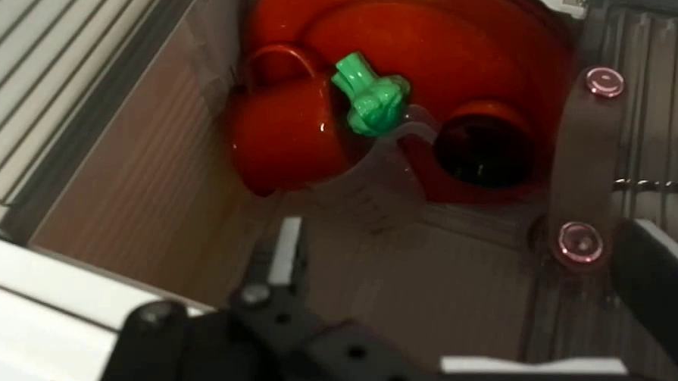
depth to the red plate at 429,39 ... 14.5 inches
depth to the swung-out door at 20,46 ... 8.1 inches
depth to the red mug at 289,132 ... 15.7 inches
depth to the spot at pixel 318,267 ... 18.6 inches
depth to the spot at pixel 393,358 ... 3.6 inches
